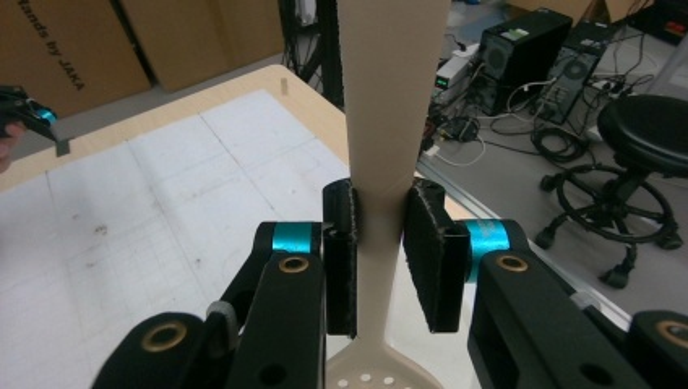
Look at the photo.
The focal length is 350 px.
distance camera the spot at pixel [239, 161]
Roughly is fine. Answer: around 0.56 meters
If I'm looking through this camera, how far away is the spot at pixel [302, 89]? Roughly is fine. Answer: around 0.70 meters
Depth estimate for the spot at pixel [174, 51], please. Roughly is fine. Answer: around 1.82 meters
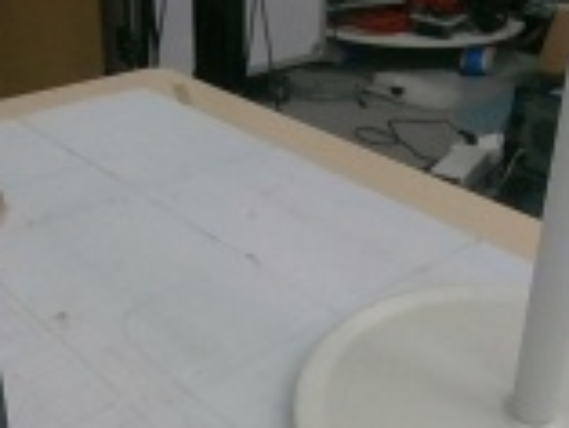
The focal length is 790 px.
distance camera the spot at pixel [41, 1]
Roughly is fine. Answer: around 2.12 meters
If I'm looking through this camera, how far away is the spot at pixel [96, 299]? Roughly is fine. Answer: around 0.44 meters
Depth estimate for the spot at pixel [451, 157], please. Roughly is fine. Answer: around 2.11 meters
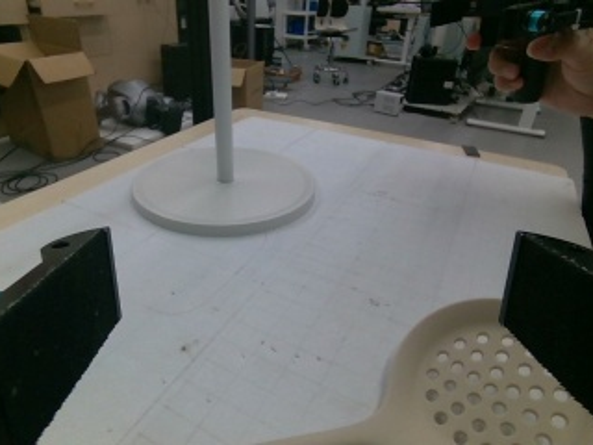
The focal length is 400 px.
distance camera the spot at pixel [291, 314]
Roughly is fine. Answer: around 0.30 meters
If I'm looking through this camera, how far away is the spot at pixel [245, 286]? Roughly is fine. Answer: around 0.32 meters
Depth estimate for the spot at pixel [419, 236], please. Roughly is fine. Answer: around 0.41 meters
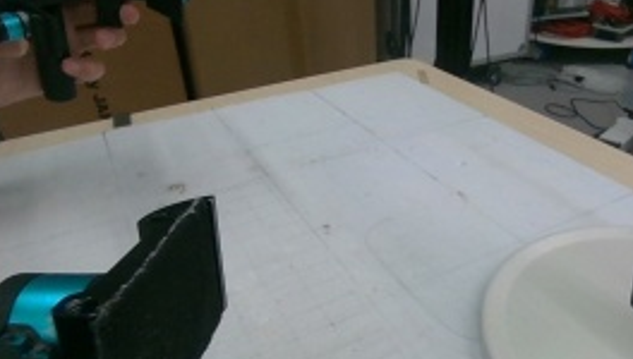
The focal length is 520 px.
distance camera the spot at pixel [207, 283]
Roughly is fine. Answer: around 0.09 meters
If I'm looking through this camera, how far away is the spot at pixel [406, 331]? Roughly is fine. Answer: around 0.30 meters
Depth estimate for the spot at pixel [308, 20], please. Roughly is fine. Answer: around 2.12 meters
